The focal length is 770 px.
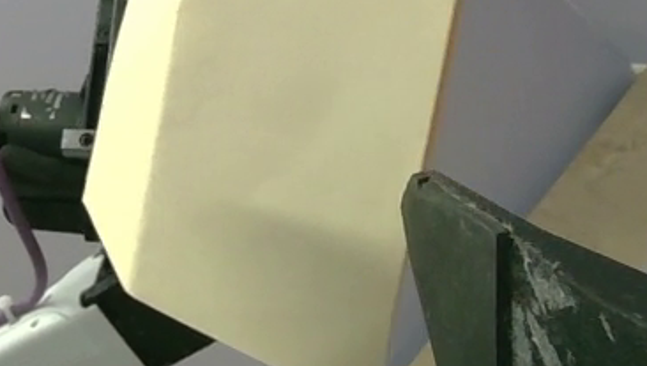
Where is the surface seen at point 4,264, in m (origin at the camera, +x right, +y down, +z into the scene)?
(-0.329, 0.086, 0.762)

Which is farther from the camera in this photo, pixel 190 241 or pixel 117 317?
pixel 117 317

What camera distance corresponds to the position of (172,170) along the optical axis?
0.166 meters

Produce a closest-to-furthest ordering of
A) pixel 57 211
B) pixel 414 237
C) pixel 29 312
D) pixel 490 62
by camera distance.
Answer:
pixel 414 237
pixel 57 211
pixel 29 312
pixel 490 62

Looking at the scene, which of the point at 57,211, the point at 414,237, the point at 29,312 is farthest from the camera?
the point at 29,312

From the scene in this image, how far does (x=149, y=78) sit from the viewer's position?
0.174 metres

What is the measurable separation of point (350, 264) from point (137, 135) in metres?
0.058

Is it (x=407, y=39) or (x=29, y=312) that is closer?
(x=407, y=39)

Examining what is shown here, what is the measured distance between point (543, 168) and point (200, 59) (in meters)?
0.836

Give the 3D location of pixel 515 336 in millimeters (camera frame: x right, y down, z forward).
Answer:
(24, 20, 107)

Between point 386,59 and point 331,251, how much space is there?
0.137 feet

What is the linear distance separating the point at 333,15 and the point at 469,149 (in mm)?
774

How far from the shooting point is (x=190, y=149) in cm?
16.5

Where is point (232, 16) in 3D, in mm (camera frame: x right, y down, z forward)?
(-20, -36, 162)

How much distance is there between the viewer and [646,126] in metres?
0.856

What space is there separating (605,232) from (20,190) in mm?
581

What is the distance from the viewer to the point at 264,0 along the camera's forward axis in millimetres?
161

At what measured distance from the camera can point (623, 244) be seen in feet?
2.520

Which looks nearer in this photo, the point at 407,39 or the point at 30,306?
the point at 407,39

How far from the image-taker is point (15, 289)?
2.526 feet

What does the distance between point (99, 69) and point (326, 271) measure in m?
0.182

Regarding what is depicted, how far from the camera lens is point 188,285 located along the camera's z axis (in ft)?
0.552

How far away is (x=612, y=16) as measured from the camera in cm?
89.5
